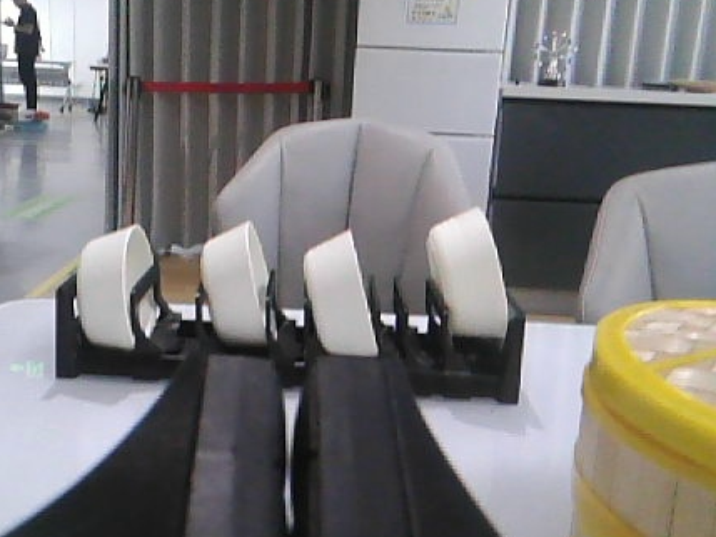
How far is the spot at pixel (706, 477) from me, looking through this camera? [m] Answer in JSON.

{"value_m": 0.358}

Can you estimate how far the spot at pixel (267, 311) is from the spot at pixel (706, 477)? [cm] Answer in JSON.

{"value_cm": 43.2}

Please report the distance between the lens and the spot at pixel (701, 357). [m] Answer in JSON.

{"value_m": 0.405}

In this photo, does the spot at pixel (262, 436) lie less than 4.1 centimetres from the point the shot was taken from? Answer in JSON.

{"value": false}

